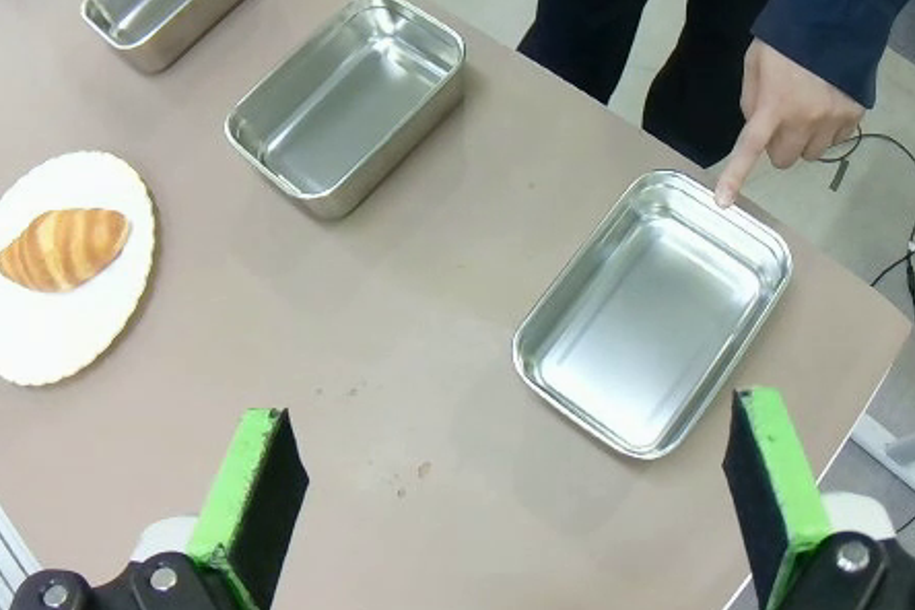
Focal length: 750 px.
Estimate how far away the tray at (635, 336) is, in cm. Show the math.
Real size ~ 13.7 cm
Edges: (575, 258), (732, 367)
Size in the image = sqrt((732 - 575)**2 + (367 - 258)**2) = 191 px
Depth = focal length * real size / size in the image = 750 * 13.7 / 191 = 53.8 cm
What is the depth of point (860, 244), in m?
1.48
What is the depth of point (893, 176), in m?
1.53
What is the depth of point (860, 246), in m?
1.48
